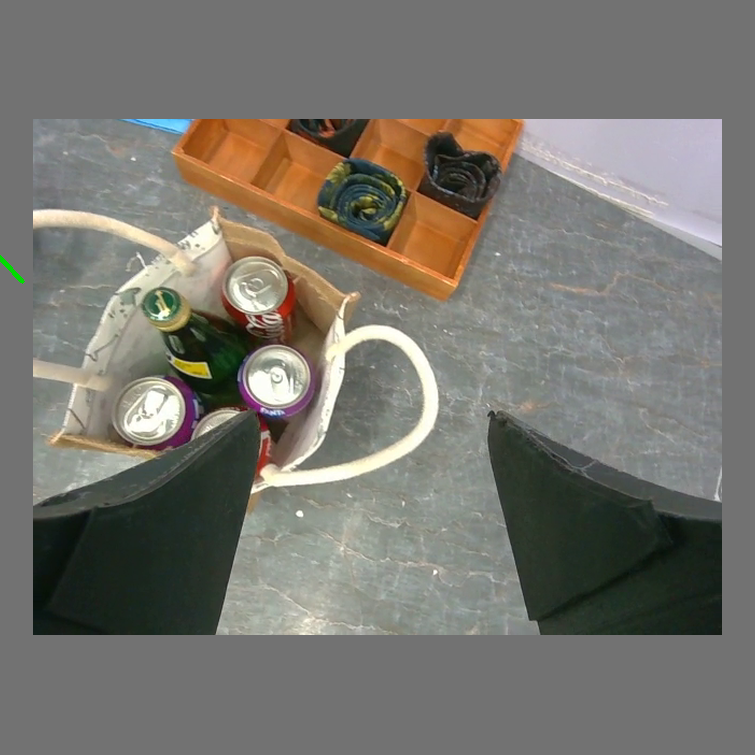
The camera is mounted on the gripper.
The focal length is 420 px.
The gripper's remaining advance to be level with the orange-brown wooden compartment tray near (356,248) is 335 millimetres.
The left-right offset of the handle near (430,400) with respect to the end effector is 35 millimetres right.
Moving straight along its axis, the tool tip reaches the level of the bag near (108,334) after 135 millimetres.
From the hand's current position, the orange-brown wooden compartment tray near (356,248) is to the left.
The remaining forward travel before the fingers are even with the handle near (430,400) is 73 millimetres.
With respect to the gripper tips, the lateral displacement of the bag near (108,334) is 193 millimetres left.
